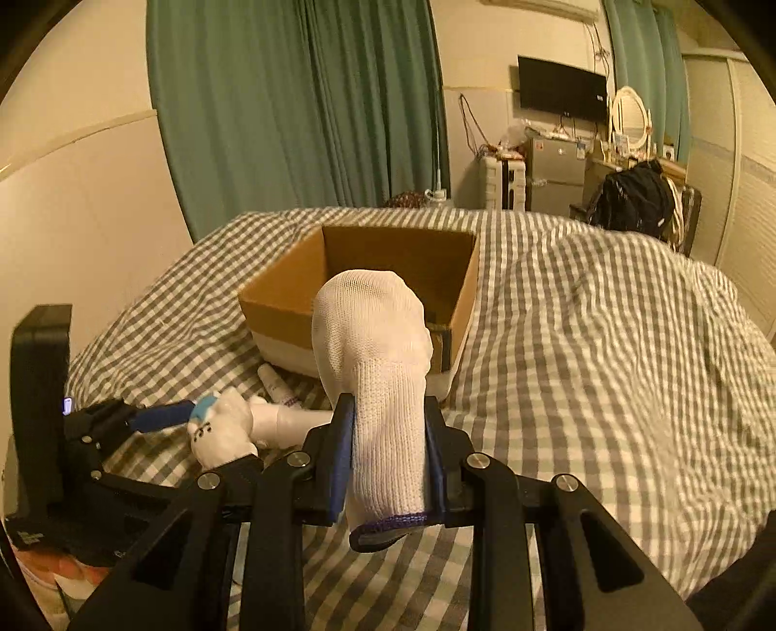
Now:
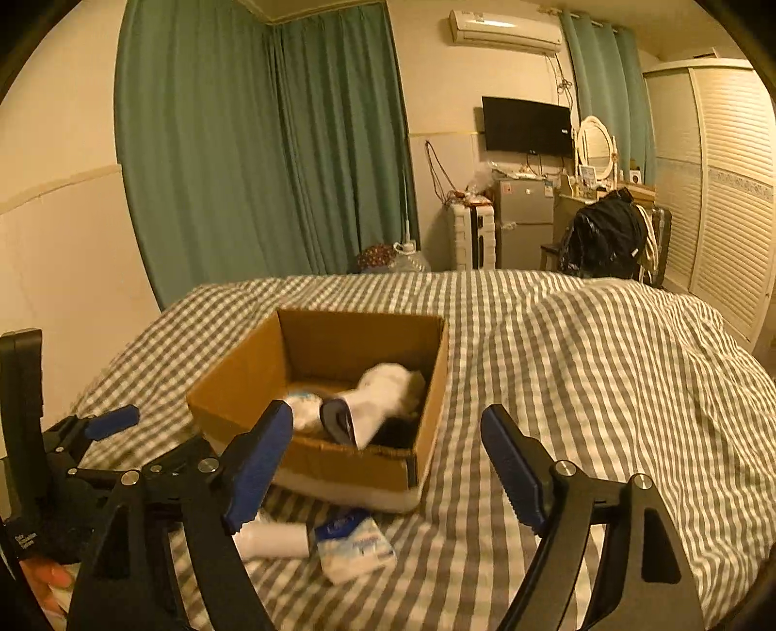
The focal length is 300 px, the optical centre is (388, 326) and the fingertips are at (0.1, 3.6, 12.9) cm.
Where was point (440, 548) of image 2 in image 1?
[472, 422]
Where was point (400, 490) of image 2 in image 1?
[434, 373]
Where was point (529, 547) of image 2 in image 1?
[553, 416]
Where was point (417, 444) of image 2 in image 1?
[452, 323]
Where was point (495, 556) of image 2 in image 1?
[523, 425]
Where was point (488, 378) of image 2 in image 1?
[514, 298]
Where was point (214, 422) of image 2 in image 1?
[264, 317]
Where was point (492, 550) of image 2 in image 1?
[520, 420]
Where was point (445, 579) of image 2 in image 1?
[479, 444]
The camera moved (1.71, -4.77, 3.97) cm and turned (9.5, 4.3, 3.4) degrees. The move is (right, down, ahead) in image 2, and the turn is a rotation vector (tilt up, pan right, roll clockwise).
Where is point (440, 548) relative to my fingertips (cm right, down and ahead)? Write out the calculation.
Match in image 1: (472, 422)
Lens distortion: too large to triangulate
Depth ≈ 15.9 cm
Right of the camera ≈ 3.5 cm
Down from the camera ≈ 14.9 cm
From the fingertips = (right, down, depth) - fingertips = (3.5, 14.9, 15.9) - (0.1, 3.6, 12.9) = (3.4, 11.3, 3.0) cm
Between the fingers? no
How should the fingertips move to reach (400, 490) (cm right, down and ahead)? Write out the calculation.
Match in image 1: (434, 373)
Lens distortion: too large to triangulate
Depth ≈ 20.2 cm
Right of the camera ≈ 1.0 cm
Down from the camera ≈ 12.3 cm
From the fingertips = (right, down, depth) - fingertips = (1.0, 12.3, 20.2) - (0.1, 3.6, 12.9) = (0.9, 8.7, 7.3) cm
Between the fingers? no
